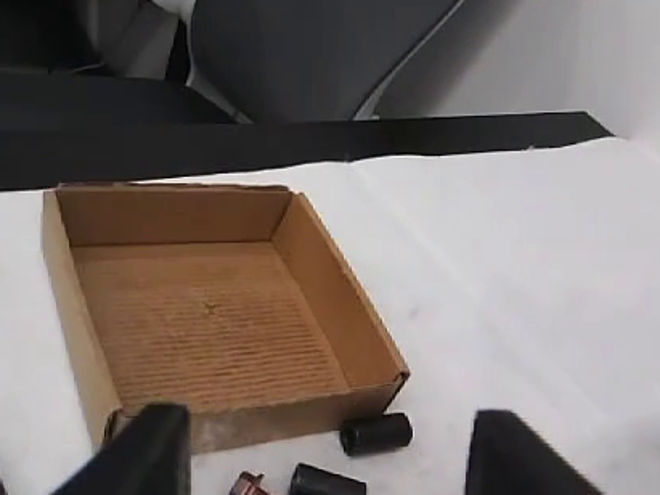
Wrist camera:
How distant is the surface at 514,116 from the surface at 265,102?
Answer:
The 3D distance between the surface at 265,102 and the surface at 514,116 comes to 40.3 centimeters.
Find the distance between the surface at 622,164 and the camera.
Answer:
The distance from the camera to the surface at 622,164 is 80.6 centimeters.
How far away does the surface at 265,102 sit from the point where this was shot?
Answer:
The camera sees the surface at 265,102 at a depth of 110.2 centimeters.
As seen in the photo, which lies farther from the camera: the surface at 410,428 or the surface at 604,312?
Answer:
Between the surface at 410,428 and the surface at 604,312, the more distant from the lens is the surface at 604,312.
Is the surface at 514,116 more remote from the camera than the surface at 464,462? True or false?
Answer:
True
